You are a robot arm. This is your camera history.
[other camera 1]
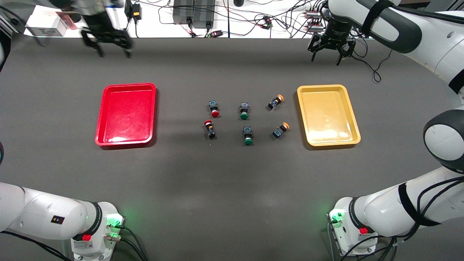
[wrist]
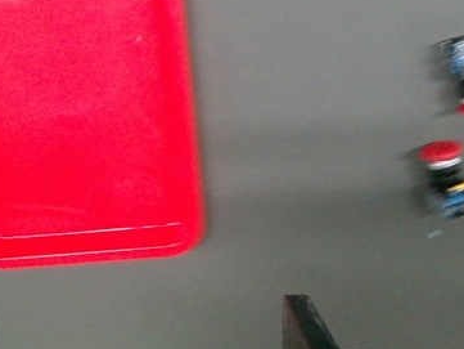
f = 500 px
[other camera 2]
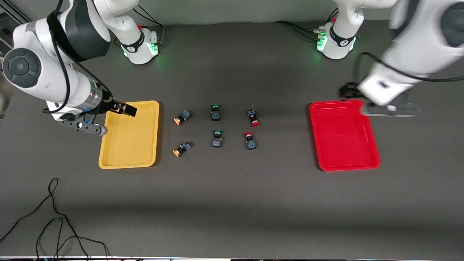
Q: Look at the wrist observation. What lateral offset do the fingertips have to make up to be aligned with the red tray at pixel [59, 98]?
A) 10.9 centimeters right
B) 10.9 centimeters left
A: B)
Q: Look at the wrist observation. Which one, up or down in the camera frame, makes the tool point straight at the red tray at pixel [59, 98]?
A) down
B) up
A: B)
